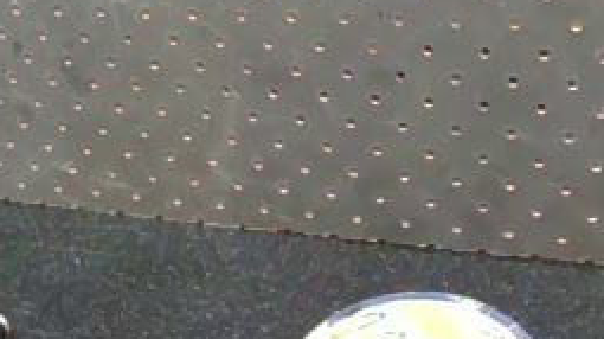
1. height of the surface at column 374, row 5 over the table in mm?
124
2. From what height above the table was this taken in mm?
235
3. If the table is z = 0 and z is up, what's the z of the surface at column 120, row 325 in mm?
0
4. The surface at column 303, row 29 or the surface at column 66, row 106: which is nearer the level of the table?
surface at column 66, row 106
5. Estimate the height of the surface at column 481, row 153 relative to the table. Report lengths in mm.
55
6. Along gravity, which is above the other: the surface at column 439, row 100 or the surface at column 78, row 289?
surface at column 439, row 100
